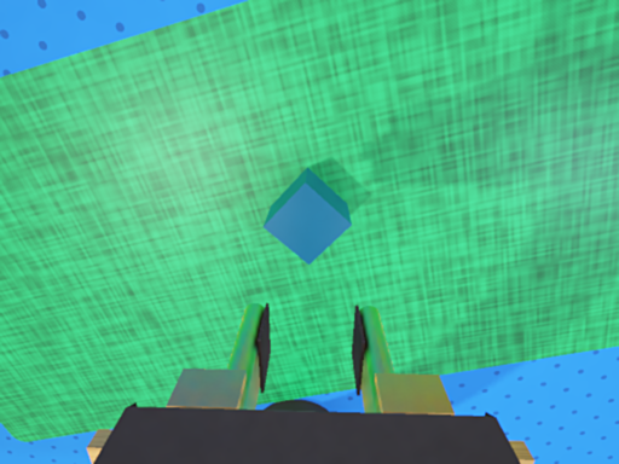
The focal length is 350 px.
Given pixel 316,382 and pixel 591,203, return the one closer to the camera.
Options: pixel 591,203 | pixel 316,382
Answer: pixel 591,203
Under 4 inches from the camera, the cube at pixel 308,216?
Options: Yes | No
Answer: No
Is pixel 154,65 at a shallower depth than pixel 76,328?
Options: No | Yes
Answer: Yes
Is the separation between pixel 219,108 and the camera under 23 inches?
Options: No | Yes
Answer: Yes
